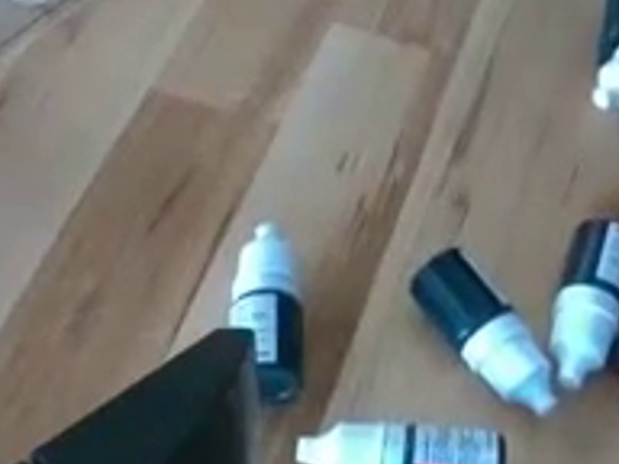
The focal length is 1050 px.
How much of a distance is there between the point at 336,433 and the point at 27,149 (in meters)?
0.135

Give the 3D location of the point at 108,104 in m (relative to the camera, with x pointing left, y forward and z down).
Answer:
(0.062, 0.331, -0.040)

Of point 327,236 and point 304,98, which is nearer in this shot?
point 327,236

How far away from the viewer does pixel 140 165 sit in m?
0.317

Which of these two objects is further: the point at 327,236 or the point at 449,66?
the point at 449,66

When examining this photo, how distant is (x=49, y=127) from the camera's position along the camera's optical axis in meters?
0.325

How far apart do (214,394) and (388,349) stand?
7.63 inches

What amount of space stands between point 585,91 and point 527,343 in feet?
0.371

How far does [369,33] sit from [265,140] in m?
0.060

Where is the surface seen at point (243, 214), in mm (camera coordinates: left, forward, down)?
(19, 306, -5)

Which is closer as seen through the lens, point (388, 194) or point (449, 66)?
point (388, 194)

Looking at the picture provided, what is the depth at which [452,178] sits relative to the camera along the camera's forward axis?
31.6 centimetres

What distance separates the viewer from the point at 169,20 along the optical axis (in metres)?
0.356

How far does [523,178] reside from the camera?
316mm

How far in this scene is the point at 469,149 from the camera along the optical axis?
0.323 meters

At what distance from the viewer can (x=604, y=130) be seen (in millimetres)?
329

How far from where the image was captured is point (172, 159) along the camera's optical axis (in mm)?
319

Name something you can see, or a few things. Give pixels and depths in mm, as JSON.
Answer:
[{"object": "red label", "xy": [407, 462], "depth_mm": 243}, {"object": "loose bottles", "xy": [465, 343], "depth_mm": 266}]
